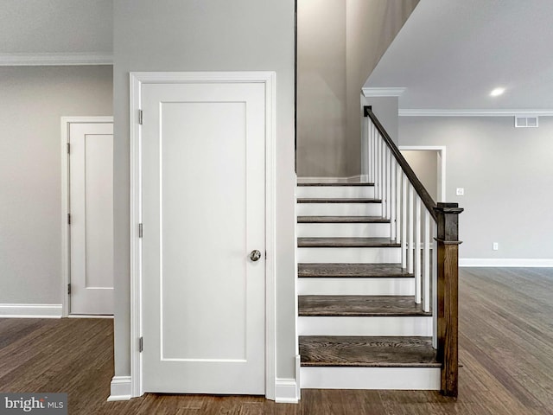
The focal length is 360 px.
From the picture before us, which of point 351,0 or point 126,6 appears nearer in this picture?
point 126,6

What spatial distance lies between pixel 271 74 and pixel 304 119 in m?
3.35

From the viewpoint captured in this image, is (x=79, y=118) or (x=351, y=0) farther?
(x=351, y=0)

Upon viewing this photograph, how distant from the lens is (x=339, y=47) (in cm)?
540

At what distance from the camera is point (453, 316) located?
2195 millimetres

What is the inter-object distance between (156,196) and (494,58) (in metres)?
3.31

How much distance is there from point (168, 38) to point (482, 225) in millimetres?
5629

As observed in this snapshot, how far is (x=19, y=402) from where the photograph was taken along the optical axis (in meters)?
2.16

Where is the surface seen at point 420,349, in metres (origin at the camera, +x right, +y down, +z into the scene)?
(0.96, 0.95, 2.37)

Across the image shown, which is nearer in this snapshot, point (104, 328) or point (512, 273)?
point (104, 328)

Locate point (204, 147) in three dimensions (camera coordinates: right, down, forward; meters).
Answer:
(-0.45, -0.38, 2.22)

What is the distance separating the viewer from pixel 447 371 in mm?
2199

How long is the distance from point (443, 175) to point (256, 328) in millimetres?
4792

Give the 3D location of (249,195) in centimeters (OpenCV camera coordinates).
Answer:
(-17, -7, 222)

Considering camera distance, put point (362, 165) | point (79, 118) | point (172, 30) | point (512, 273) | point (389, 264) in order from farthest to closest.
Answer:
point (512, 273), point (362, 165), point (79, 118), point (389, 264), point (172, 30)

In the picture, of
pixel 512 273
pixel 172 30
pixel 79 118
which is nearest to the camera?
pixel 172 30

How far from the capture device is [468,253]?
19.3 ft

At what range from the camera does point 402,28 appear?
2.77m

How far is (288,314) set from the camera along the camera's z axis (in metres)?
2.22

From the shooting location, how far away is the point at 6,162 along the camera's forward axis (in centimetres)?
371

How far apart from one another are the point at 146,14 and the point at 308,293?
2.26 m

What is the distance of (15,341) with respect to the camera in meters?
3.13

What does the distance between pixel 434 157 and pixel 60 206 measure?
703 centimetres
